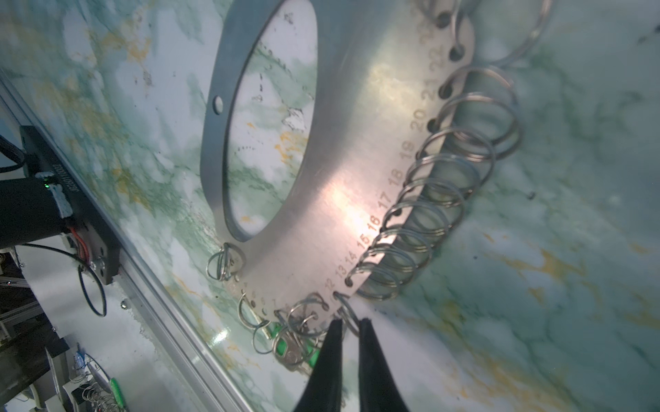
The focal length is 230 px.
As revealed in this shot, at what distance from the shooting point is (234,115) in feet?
0.397

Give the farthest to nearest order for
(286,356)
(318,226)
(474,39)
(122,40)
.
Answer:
(122,40), (286,356), (318,226), (474,39)

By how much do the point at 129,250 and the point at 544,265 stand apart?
0.323 m

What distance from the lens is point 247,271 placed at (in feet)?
0.459

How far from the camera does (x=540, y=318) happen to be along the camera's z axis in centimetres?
7.8

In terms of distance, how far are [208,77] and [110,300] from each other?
31.7 cm

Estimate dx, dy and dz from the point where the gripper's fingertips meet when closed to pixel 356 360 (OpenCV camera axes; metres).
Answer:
(0.005, 0.029, 0.027)

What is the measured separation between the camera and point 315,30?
0.296 feet

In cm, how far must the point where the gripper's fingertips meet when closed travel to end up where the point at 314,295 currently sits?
2.5

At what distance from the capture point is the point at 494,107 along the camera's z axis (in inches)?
2.77

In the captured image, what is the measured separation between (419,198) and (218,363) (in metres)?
0.223

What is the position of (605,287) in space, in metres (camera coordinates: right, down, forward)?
(0.075, 0.024, 0.068)

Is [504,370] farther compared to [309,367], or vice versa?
[309,367]

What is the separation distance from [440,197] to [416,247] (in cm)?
2.1

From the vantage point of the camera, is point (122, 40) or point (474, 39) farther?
point (122, 40)

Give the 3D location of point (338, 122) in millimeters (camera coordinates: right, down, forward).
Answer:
(-4, -29, 93)

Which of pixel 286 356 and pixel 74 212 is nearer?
pixel 286 356

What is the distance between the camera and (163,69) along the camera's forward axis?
14.0cm

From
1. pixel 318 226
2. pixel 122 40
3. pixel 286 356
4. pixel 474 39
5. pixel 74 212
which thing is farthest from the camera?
pixel 74 212

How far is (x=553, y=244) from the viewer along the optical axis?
71mm

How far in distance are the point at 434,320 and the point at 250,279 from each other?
10.4 centimetres

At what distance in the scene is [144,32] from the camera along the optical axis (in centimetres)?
14.0

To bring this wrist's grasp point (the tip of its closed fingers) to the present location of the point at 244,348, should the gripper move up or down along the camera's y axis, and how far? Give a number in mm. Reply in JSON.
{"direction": "down", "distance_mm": 53}

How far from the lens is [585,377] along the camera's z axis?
0.248 ft

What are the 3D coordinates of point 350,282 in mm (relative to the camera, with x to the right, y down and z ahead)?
(1, 34, 102)

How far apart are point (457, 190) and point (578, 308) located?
0.050m

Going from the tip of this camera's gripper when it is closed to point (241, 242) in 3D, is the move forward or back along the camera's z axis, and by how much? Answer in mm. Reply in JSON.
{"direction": "forward", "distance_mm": 47}
